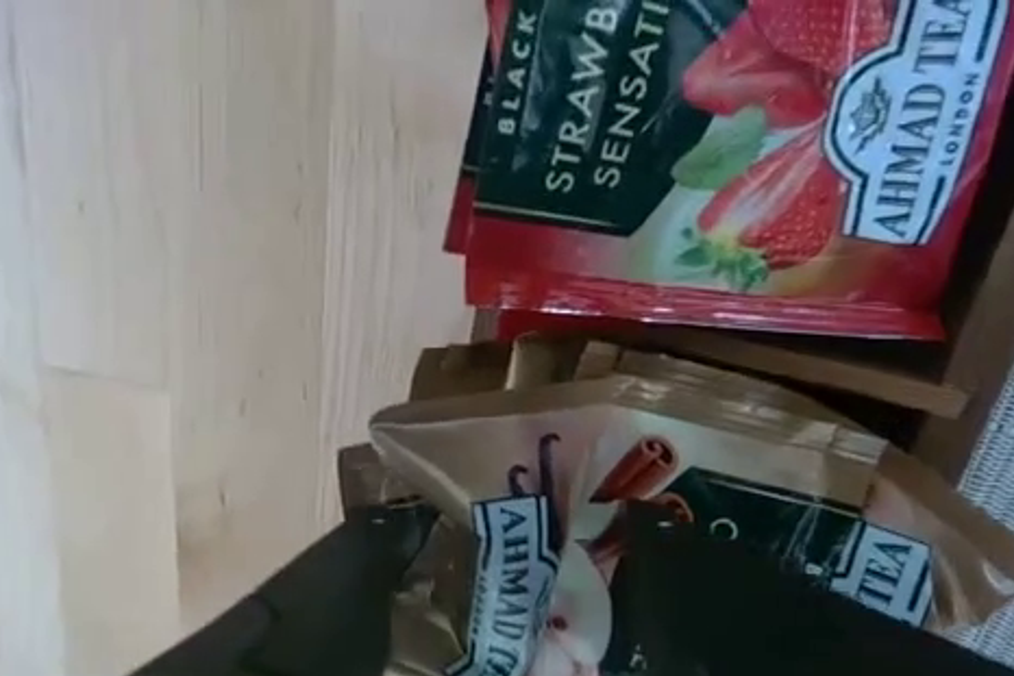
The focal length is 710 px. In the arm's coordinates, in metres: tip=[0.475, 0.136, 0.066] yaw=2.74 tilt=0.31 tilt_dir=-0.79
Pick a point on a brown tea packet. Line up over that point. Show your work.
Brown tea packet: pixel (575, 592)
Going straight down, the gripper lands at: (501, 521)
Gap right in the picture: about 0.013 m
Gap up in the picture: about -0.007 m
Picture right, in the arm's axes = (cos(yaw), sin(yaw)) = (cos(2.74), sin(2.74)) = (-0.920, 0.391)
Picture up, in the arm's axes = (-sin(yaw), cos(yaw)) = (-0.391, -0.920)
Move = gap right * picture right + gap up * picture up = 0.013 * (-0.920, 0.391) + (-0.007) * (-0.391, -0.920) = (-0.009, 0.012) m
New position = tip + move = (0.475, 0.136) + (-0.009, 0.012) = (0.466, 0.148) m
Length of the move = sqrt((-0.009)^2 + 0.012^2) = 0.015 m
Lined up already (within 0.02 m)? 0.015 < 0.02, so yes
